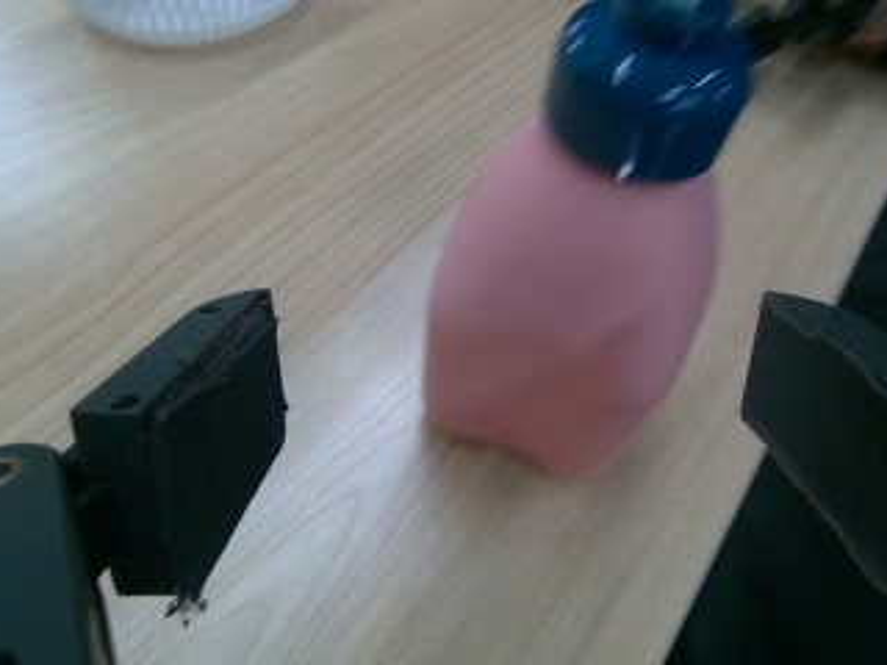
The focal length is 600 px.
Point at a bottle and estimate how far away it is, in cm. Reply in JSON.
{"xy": [572, 281], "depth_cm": 12.7}
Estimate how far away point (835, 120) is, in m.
0.331
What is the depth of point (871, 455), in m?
0.075
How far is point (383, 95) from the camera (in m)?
0.300
